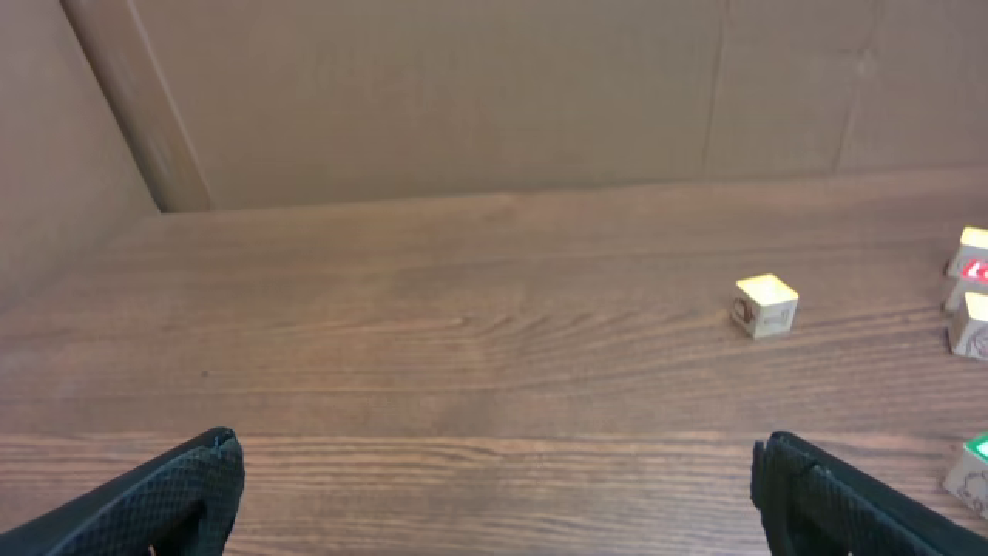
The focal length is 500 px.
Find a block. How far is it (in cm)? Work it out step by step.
Location: (763, 308)
Edge pixels: (764, 275), (764, 335)
Size in pixels = 335 - 275 = 60 px
Actual size ~ 4.3 cm
Depth = focal length * actual size / size in pixels = 500 * 4.3 / 60 = 35.8 cm
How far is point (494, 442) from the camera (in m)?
0.30
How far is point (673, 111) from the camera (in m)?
0.56
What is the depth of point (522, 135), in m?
0.59
